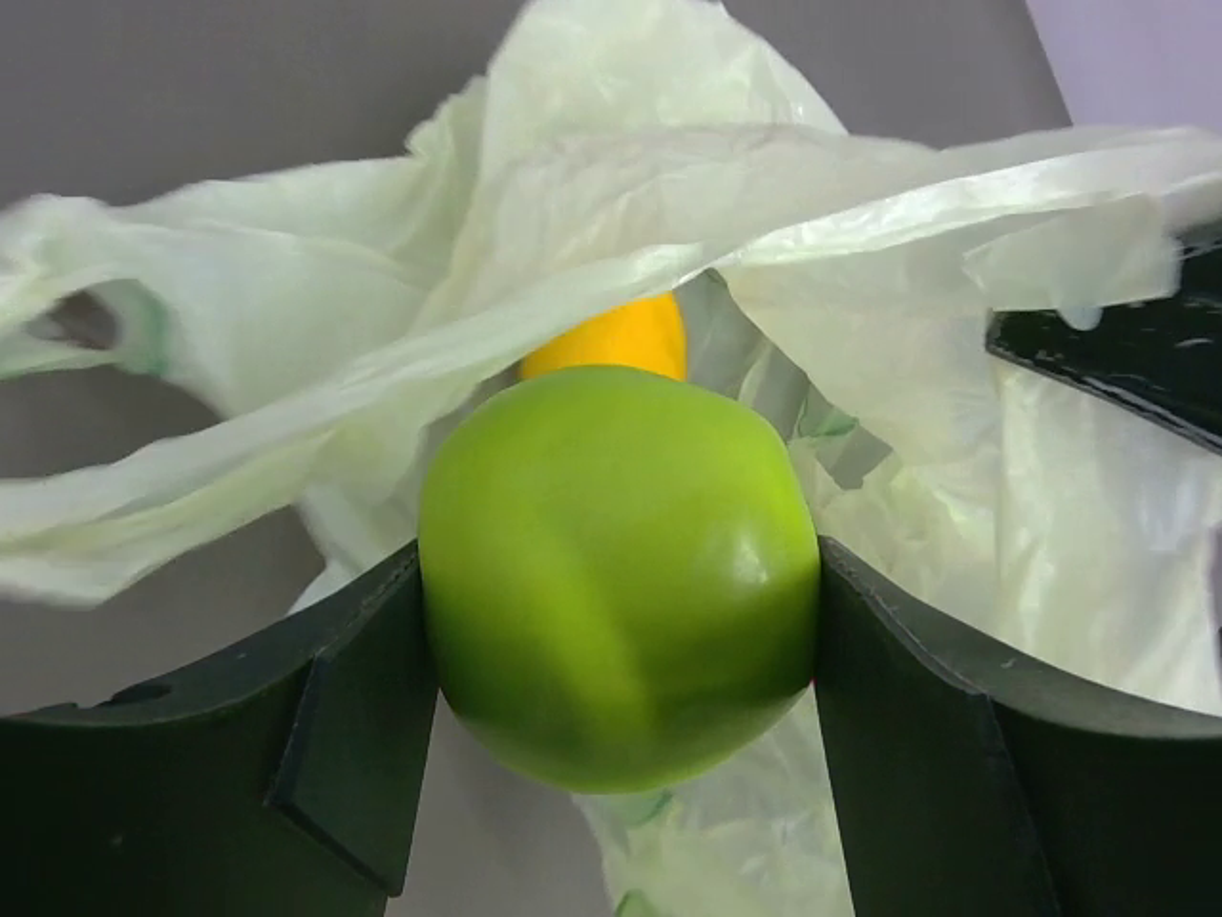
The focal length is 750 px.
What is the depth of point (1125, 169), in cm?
14.0
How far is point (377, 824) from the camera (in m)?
0.10
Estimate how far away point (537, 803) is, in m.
0.27
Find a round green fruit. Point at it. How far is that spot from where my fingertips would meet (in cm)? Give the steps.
Where the fingertips would meet: pixel (625, 556), depth: about 14.9 cm
Round green fruit: pixel (621, 553), depth: about 11.1 cm
Forward = object depth - fingertip depth = 11.1 - 14.9 = -3.8 cm
Right of the fingertips: about -0.1 cm
Down from the fingertips: about -0.5 cm
Straight-line distance = sqrt(forward^2 + right^2 + down^2) = sqrt((-3.8)^2 + (-0.1)^2 + (-0.5)^2) = 3.8 cm
